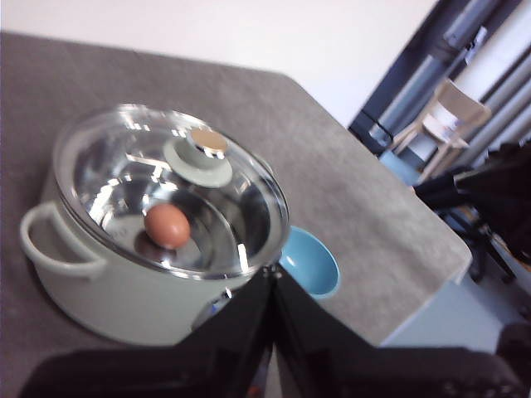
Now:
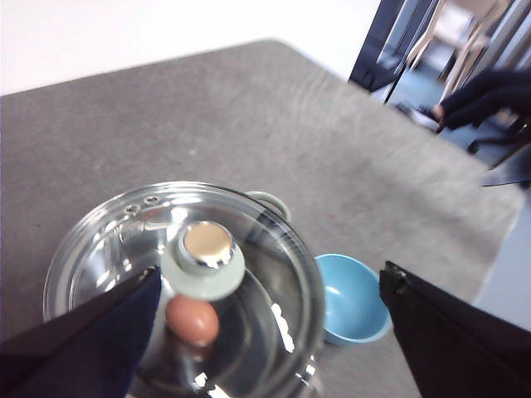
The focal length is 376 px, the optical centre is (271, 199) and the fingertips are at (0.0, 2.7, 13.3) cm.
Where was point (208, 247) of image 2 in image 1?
[207, 143]
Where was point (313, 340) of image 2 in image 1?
[274, 254]
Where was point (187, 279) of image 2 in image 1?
[183, 165]
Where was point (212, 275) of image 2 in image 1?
[203, 170]
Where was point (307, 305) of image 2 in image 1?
[273, 233]
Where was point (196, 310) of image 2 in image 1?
[173, 218]
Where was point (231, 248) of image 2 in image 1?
[225, 152]
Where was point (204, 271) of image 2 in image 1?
[199, 160]
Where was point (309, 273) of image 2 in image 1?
[281, 211]
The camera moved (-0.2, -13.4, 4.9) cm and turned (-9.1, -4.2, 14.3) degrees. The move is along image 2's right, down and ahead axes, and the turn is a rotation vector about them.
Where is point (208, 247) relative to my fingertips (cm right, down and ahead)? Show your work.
Match in image 1: (207, 143)
Lens distortion: small
Without the rotation = (207, 143) rotated by (9.1, 4.2, -14.3) degrees = (214, 96)
Disparity in y = 96 − 247 = -151 px
Pixels from centre = 96 − 199 = -103 px
Depth = (focal length × move down − pixels from centre × move ahead) ÷ disparity = (376 × (-13.4) − (-103) × 4.9) ÷ (-151) = (-5038.4 − (-504.7)) ÷ (-151) = -4533.7 ÷ (-151) = 30.0 cm
Right of the camera = (x − centre x) × depth ÷ focal length = (208 − 271) × 30.0 ÷ 376 = -5.0 cm
Down from the camera = (y − centre y) × depth ÷ focal length = (247 − 199) × 30.0 ÷ 376 = 3.8 cm
Offset = (right, down, depth) − fingertips = (-5.0, 3.8, 30.0) − (0.0, 2.7, 13.3) = (-5.0, 1.1, 16.7) cm
Would closing now pinch that exact spot? no
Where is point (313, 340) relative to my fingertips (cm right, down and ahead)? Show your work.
Match in image 1: (274, 254)
Lens distortion: small
Without the rotation = (274, 254) rotated by (9.1, 4.2, -14.3) degrees = (307, 189)
Disparity in y = 189 − 340 = -151 px
Pixels from centre = 189 − 199 = -10 px
Depth = (focal length × move down − pixels from centre × move ahead) ÷ disparity = (376 × (-13.4) − (-10) × 4.9) ÷ (-151) = (-5038.4 − (-49)) ÷ (-151) = -4989.4 ÷ (-151) = 33.0 cm
Right of the camera = (x − centre x) × depth ÷ focal length = (313 − 271) × 33.0 ÷ 376 = 3.7 cm
Down from the camera = (y − centre y) × depth ÷ focal length = (340 − 199) × 33.0 ÷ 376 = 12.4 cm
Offset = (right, down, depth) − fingertips = (3.7, 12.4, 33.0) − (0.0, 2.7, 13.3) = (3.7, 9.7, 19.7) cm
Would closing now pinch that exact spot? no
